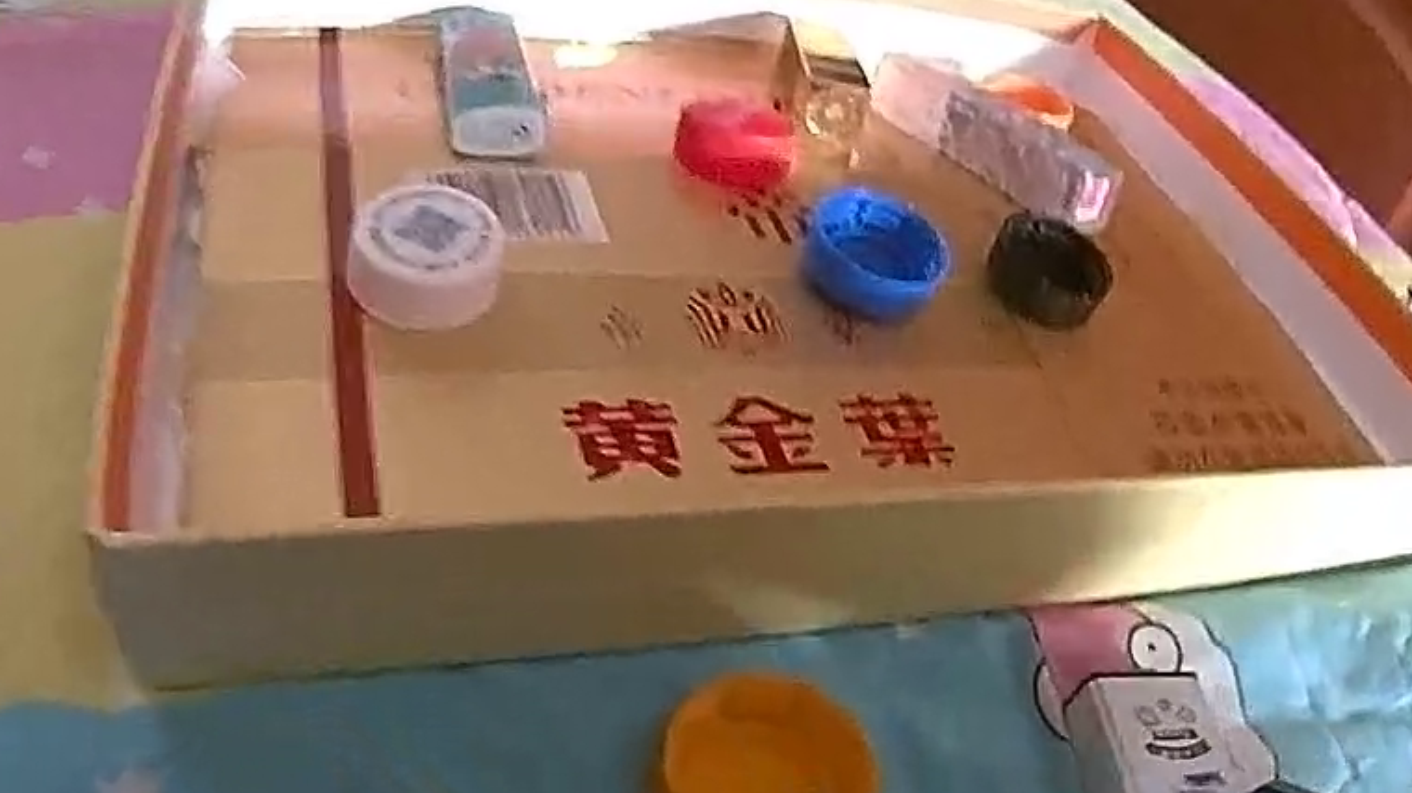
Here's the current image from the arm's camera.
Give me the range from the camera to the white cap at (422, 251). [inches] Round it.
About 8 inches

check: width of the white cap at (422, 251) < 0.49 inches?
Nope

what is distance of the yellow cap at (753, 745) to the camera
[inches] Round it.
About 6 inches

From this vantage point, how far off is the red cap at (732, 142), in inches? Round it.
About 10 inches

